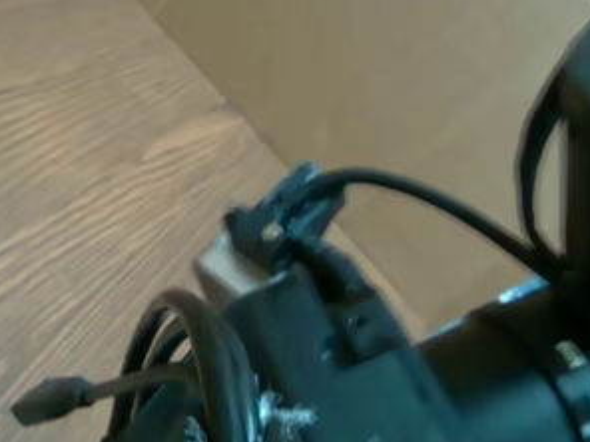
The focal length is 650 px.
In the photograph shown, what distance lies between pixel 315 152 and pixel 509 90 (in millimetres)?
255

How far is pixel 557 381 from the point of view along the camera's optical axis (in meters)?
0.17

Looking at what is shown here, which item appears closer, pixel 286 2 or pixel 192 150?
pixel 192 150

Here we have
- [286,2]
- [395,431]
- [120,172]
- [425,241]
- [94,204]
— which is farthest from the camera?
[425,241]

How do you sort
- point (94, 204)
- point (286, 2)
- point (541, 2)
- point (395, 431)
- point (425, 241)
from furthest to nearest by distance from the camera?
point (425, 241), point (286, 2), point (541, 2), point (94, 204), point (395, 431)

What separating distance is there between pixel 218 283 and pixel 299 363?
0.08 m

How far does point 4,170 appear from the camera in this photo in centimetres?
52.0

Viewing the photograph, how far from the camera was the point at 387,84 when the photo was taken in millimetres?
822

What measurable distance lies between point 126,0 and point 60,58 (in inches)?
8.44

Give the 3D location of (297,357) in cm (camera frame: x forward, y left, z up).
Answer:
(14.0, 0.0, -2.9)

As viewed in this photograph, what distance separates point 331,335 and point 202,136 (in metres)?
0.66

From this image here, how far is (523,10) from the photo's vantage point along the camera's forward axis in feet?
2.44

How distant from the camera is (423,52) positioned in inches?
31.26

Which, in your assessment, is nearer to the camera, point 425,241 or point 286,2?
point 286,2

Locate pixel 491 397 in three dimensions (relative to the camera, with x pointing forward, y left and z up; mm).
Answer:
(170, -50, -45)

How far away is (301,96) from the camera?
0.86m

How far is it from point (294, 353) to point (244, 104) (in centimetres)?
77.3

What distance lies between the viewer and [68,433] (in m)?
0.43

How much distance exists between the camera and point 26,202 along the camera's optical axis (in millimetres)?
519

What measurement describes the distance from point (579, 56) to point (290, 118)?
0.73m

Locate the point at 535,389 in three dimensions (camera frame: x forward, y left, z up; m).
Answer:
(0.170, -0.061, -0.043)

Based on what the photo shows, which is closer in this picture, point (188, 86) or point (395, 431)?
point (395, 431)

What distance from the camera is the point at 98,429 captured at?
0.45m
